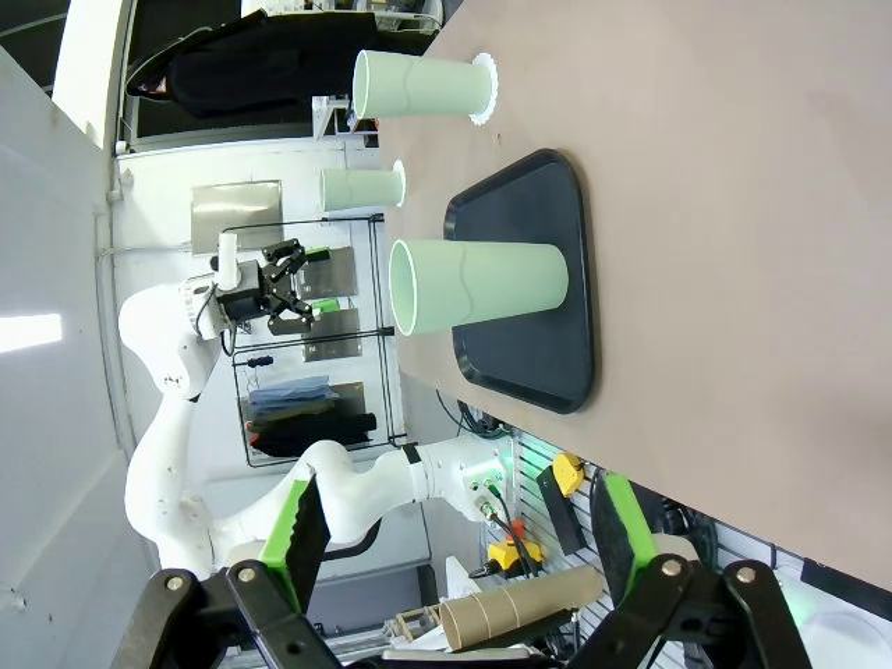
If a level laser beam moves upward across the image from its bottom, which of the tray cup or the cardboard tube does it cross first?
The cardboard tube
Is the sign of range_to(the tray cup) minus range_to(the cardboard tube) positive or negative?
Negative
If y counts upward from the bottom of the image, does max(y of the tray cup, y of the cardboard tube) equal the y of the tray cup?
Yes
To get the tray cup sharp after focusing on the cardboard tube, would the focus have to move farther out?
No
